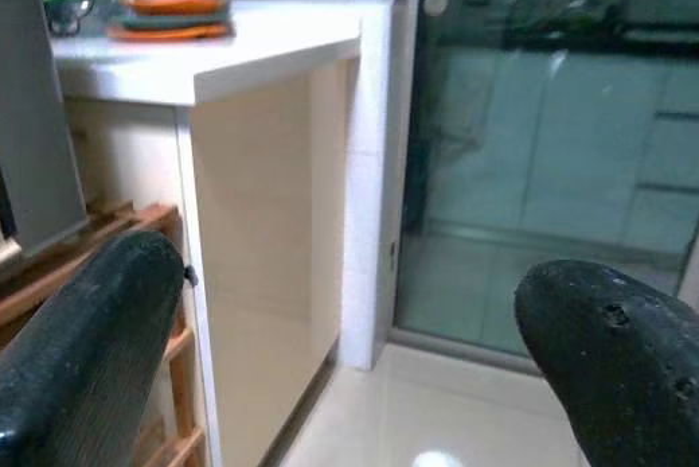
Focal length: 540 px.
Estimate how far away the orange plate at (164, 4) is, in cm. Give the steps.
Actual size ≈ 16.3 cm
Endpoints: (124, 4), (225, 4)
Apparent size = 225 - 124 = 101 px
Depth = focal length × actual size / apparent size = 540 × 16.3 / 101 = 87.1 cm
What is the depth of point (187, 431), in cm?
76.8
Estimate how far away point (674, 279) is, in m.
1.064
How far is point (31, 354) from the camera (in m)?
0.063
